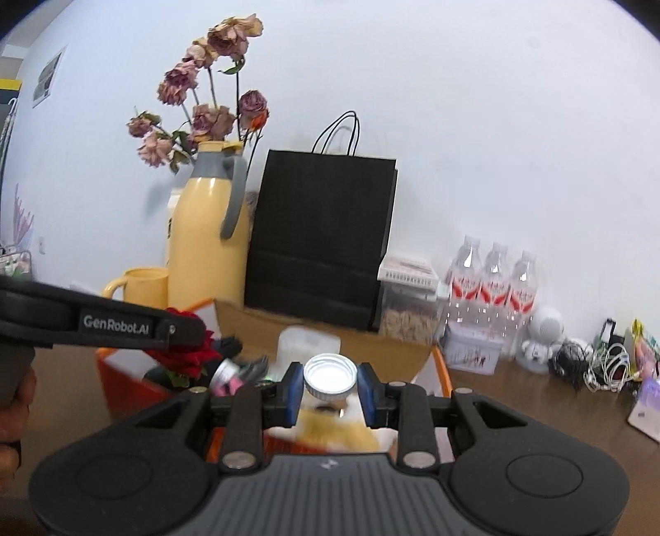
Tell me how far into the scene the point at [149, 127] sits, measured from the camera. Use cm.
52.4 cm from the camera.
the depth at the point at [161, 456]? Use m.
The depth is 0.052 m.
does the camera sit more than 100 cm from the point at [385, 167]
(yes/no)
No
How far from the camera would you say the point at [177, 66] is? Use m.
Roughly 0.379 m.
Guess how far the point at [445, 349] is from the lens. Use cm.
Somewhere near 50.2 cm.
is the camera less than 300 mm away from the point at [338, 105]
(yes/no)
No
